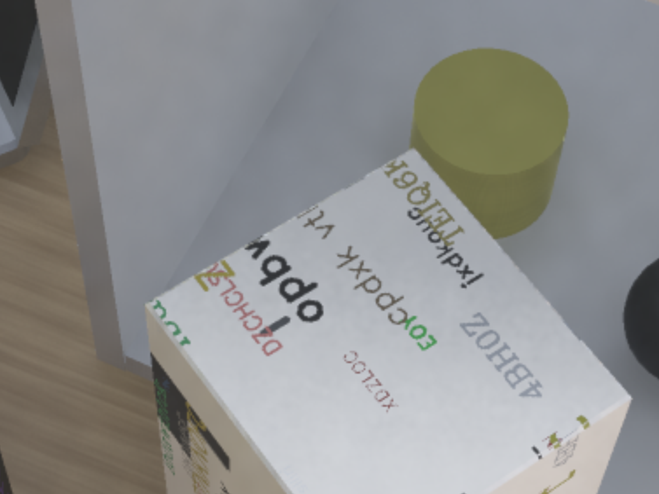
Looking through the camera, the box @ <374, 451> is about 35 centimetres away.
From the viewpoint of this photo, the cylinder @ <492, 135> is 58 centimetres away.
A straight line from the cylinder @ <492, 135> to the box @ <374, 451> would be 25 centimetres long.
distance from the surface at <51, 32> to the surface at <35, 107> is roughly 16 centimetres
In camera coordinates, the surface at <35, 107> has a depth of 61 centimetres.
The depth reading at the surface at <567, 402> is 36 centimetres.
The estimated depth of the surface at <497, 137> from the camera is 58 centimetres.
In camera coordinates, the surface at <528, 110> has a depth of 59 centimetres.
